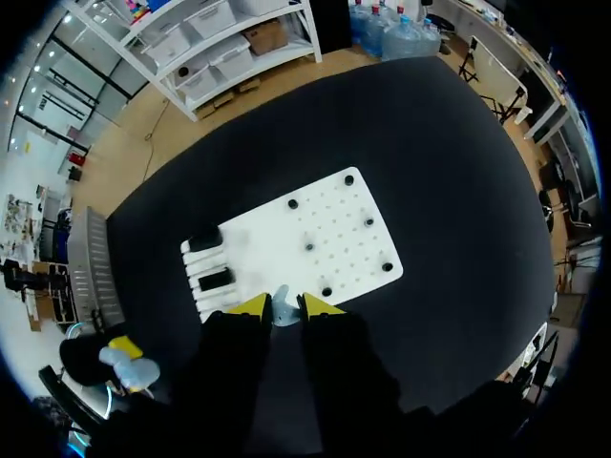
What's the distance to the point at (371, 264) from the camera position?
(a) 13 centimetres (b) 23 centimetres
(b) 23 centimetres
Find the depth of the point at (274, 242).
(a) 27 centimetres (b) 38 centimetres
(a) 27 centimetres
distance camera the point at (346, 243)
(a) 71 centimetres (b) 24 centimetres (c) 42 centimetres
(b) 24 centimetres
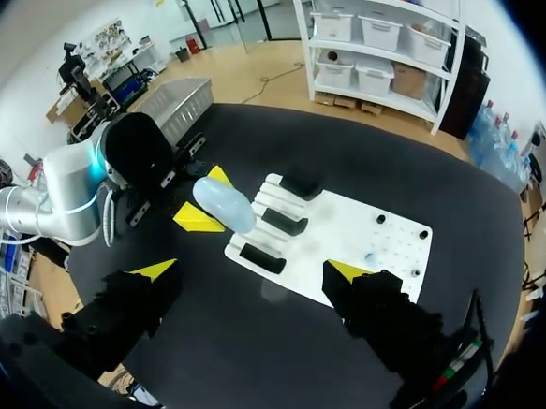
What's the distance to the case at (223, 205) from the camera position?
(a) 13 centimetres (b) 25 centimetres (c) 7 centimetres
(a) 13 centimetres
Find the depth of the point at (134, 100).
(a) 599 centimetres (b) 392 centimetres (c) 917 centimetres (d) 256 centimetres
(d) 256 centimetres
distance camera the point at (396, 85)
(a) 116 centimetres (b) 163 centimetres
(a) 116 centimetres
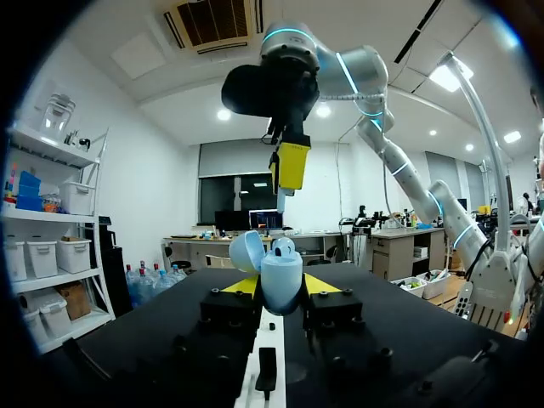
What's the distance to the case at (280, 281) from the camera position?
(a) 18 centimetres (b) 10 centimetres
(b) 10 centimetres
Find the depth of the point at (190, 182).
(a) 601 centimetres (b) 306 centimetres (c) 1180 centimetres
(b) 306 centimetres
distance camera the point at (217, 223)
(a) 529 centimetres (b) 277 centimetres (c) 146 centimetres
(b) 277 centimetres
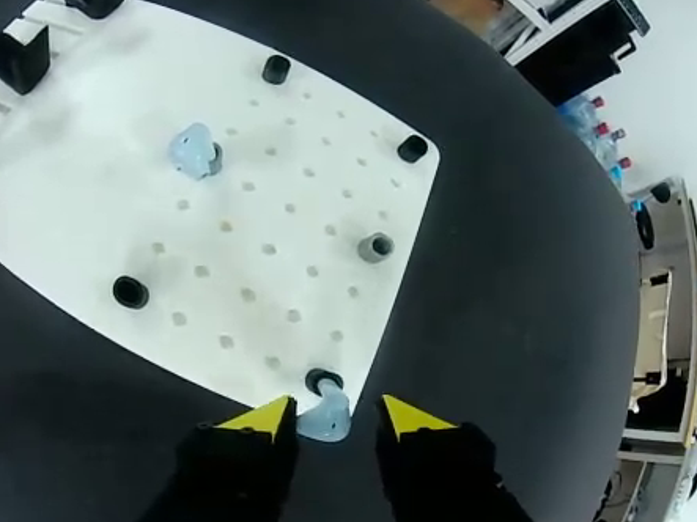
What's the distance to the earbud at (328, 415) from the camera position?
(a) 14 centimetres (b) 7 centimetres (c) 10 centimetres
(c) 10 centimetres
Find the depth of the point at (367, 442).
(a) 27 centimetres (b) 14 centimetres
(b) 14 centimetres
distance camera the point at (156, 63)
(a) 7 centimetres (b) 12 centimetres (c) 4 centimetres (d) 22 centimetres
(b) 12 centimetres
